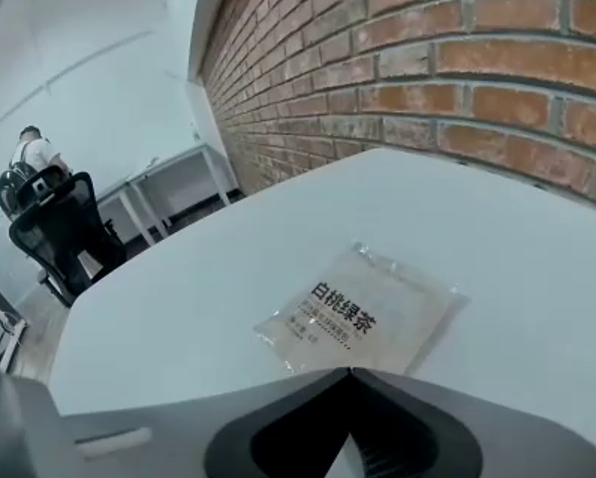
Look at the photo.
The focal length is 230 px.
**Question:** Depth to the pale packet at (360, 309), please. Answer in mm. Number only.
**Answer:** 121

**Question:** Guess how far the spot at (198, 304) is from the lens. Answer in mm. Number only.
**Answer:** 182

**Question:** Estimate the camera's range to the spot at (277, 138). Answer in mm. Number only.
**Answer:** 937

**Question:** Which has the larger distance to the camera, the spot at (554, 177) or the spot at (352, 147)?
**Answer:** spot at (352, 147)

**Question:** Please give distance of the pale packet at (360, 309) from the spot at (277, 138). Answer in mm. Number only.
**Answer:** 947

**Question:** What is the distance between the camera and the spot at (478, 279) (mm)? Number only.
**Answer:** 117

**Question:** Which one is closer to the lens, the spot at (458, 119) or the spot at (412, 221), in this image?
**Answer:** spot at (412, 221)

